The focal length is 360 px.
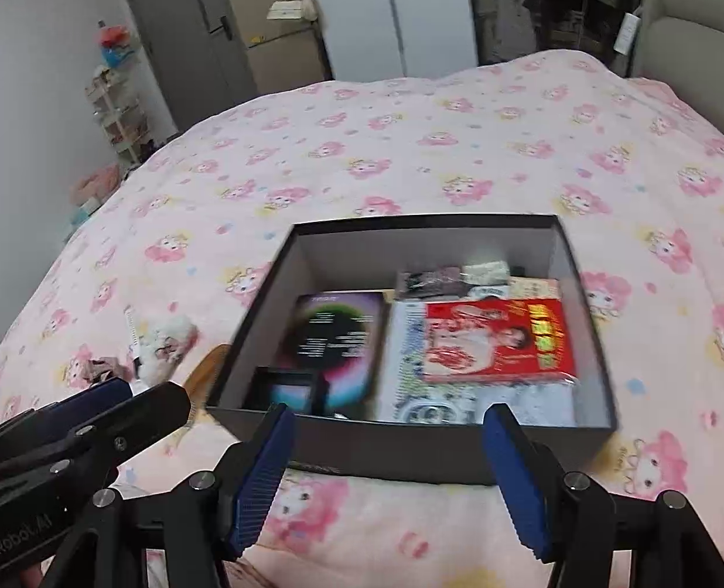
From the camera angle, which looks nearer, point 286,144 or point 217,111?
point 286,144

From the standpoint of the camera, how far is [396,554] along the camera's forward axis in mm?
222

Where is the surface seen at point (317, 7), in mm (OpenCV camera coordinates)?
(-260, -1493, 1434)

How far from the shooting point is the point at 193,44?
6.500ft

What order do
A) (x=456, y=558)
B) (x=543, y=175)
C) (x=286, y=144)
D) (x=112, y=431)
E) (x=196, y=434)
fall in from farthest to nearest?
(x=286, y=144) > (x=543, y=175) > (x=196, y=434) > (x=456, y=558) > (x=112, y=431)

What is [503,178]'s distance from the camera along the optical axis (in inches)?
21.82

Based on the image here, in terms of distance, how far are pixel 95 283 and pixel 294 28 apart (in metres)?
1.746

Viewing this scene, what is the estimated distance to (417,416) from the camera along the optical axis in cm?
27.1

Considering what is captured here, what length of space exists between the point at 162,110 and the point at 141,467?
295.3 centimetres

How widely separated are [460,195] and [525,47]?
159.3 cm

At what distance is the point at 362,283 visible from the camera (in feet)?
1.463

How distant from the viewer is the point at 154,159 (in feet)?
3.673

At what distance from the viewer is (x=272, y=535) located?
25.5 centimetres

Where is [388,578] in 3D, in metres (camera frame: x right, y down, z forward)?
(0.015, 0.212, 0.209)

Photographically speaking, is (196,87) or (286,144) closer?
(286,144)

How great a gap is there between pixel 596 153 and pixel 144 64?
302.7 cm

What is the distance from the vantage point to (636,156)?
0.472m

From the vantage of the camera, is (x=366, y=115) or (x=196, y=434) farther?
(x=366, y=115)

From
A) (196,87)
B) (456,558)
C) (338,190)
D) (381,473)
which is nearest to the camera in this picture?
(456,558)

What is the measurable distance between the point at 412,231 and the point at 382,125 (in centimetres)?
53.5

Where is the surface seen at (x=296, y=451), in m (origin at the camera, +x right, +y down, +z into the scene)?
(-0.055, 0.127, 0.270)

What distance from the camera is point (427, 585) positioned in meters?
0.195

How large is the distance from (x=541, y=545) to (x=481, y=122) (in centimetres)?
84.2
